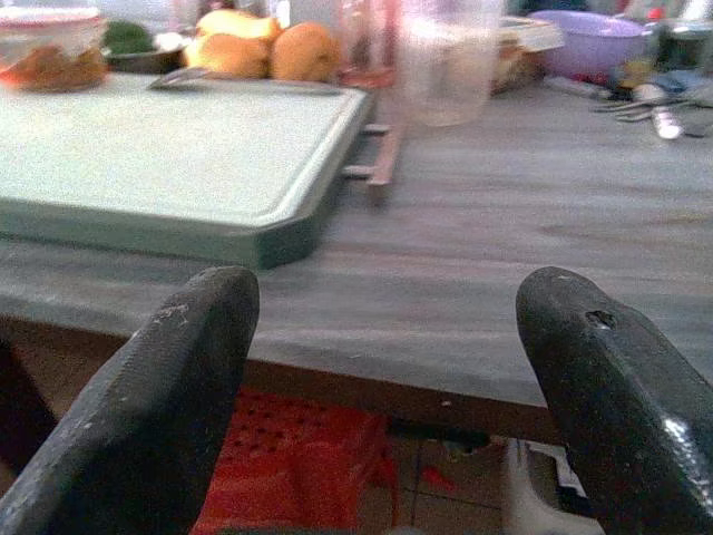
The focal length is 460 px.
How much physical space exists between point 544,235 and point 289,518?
1.185 ft

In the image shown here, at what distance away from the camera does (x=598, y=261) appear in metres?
0.238

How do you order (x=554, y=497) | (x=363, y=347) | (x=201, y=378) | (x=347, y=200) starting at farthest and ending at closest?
(x=554, y=497), (x=347, y=200), (x=363, y=347), (x=201, y=378)

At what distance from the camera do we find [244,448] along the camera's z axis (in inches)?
16.61

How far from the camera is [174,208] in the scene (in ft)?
0.751

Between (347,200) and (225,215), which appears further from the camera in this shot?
(347,200)

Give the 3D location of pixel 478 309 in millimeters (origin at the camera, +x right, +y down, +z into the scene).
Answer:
(54, 19, 204)

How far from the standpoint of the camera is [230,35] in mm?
469

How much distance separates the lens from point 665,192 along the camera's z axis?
12.13 inches

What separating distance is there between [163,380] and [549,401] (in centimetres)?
7.0

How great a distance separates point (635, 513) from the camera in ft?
0.201

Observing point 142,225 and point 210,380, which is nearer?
point 210,380

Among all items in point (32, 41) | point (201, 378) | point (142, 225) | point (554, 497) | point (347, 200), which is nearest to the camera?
point (201, 378)

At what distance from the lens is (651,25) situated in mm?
598

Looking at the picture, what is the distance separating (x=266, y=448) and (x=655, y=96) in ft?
1.807

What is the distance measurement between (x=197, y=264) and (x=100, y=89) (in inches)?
11.56

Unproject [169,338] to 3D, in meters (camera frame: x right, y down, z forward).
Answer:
(-0.028, 0.011, 0.067)

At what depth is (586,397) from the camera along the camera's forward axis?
0.072 metres

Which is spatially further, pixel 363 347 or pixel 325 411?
pixel 325 411

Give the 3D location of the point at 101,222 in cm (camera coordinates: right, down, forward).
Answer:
(-12.9, -2.3, 22.5)

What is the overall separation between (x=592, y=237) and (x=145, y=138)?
0.297 metres

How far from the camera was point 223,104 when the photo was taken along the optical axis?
15.16 inches

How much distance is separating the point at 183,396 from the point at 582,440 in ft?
0.208
